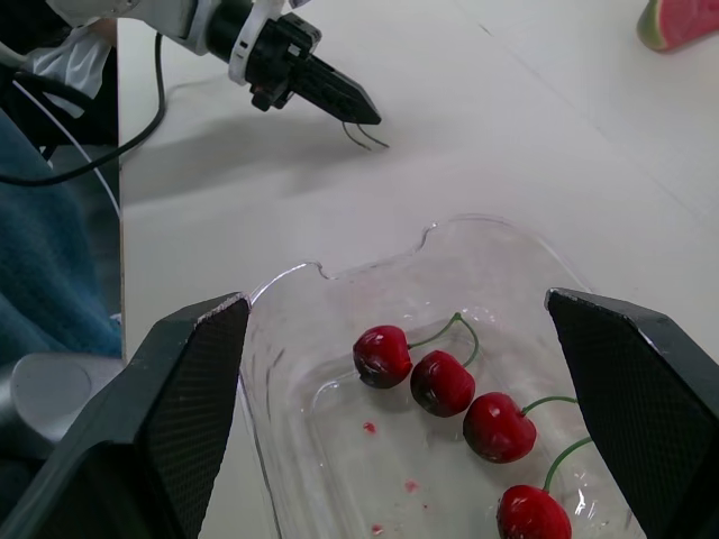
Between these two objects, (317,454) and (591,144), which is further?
(591,144)

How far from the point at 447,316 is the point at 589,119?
0.797 feet

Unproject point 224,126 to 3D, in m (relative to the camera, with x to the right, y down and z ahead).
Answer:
(-0.120, -0.128, 0.385)

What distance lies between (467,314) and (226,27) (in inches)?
10.50

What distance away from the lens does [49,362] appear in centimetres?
37.6

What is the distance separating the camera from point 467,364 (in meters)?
0.242

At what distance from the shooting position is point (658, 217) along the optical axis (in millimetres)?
306

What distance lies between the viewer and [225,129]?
1.257 ft

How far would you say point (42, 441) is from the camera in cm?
33.8

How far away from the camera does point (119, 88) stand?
42.8 cm

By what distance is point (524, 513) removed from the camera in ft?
0.607

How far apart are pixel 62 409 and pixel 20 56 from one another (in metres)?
0.270

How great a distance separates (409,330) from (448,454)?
71 mm

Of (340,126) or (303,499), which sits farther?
(340,126)

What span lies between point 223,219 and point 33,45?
176mm

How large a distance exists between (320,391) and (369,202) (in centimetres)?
14.5

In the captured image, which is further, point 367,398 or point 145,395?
point 367,398

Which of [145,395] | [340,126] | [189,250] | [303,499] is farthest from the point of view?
[340,126]

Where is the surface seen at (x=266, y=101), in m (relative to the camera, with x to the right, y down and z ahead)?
(-0.073, -0.131, 0.338)

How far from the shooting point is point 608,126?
0.370 metres

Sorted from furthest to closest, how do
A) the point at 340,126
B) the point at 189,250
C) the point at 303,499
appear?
the point at 340,126
the point at 189,250
the point at 303,499

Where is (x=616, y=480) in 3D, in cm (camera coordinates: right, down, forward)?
(4.5, 3.7, 7.7)

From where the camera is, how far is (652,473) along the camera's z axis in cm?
6.8
